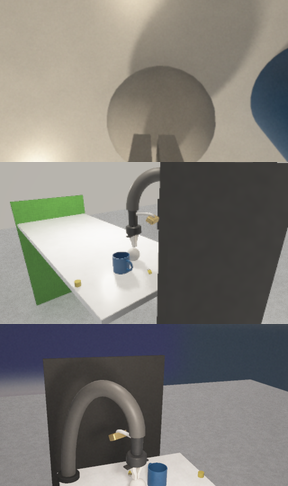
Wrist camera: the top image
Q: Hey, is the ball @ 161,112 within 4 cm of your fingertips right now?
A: yes
